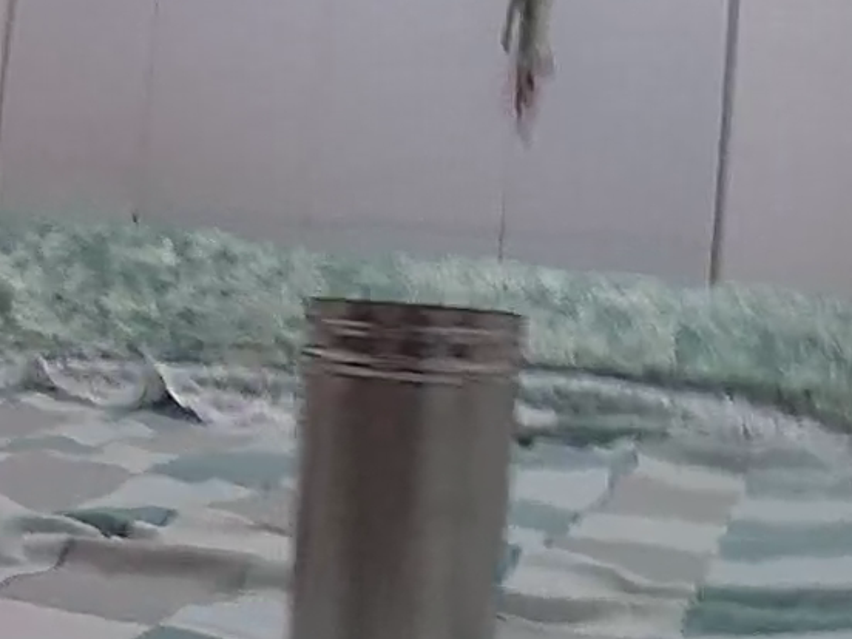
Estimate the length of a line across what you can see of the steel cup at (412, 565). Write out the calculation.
Real size ≈ 6.2 cm
Opposite edges: (290, 558), (504, 571)
Size in pixels = √((504 - 290)² + (571 - 558)²) = 214 px
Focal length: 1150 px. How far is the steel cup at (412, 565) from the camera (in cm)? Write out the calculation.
Depth = focal length × real size / size in pixels = 1150 × 6.2 / 214 = 33.3 cm
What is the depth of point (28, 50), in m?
2.52
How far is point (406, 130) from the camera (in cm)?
236.0
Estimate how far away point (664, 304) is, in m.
1.18
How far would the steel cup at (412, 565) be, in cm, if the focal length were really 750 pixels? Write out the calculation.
Depth = focal length × real size / size in pixels = 750 × 6.2 / 214 = 21.7 cm
